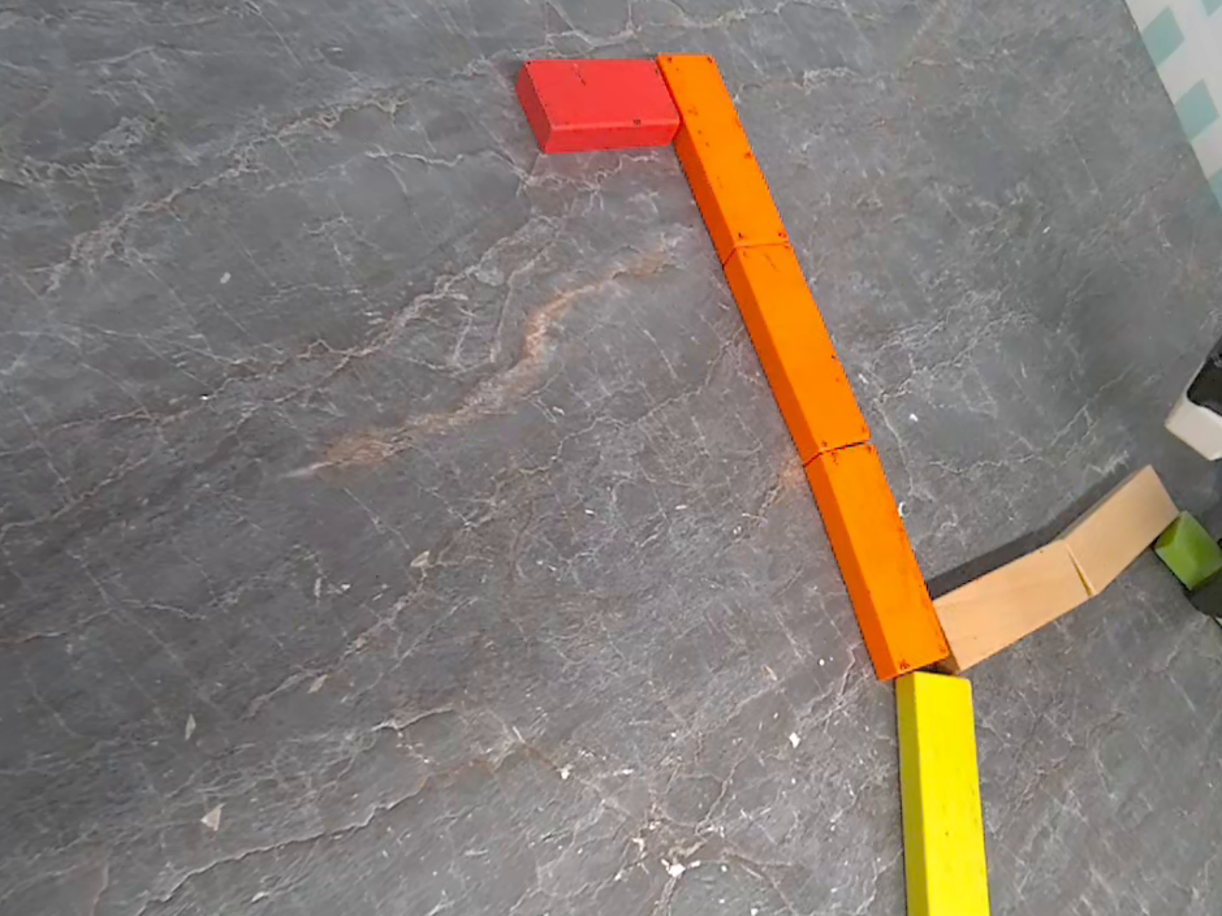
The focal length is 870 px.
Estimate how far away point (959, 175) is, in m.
0.47
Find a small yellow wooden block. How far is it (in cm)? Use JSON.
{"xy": [941, 760], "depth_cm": 33.6}
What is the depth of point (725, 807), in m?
0.30
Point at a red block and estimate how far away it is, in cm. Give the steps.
Pixel: (594, 104)
Endpoints: (522, 106), (676, 106)
Apparent size = 676 - 522 = 154 px
Physical size: about 6.5 cm
Distance from the camera = focal length * physical size / apparent size = 870 * 6.5 / 154 = 36.7 cm
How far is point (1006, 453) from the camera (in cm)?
42.7
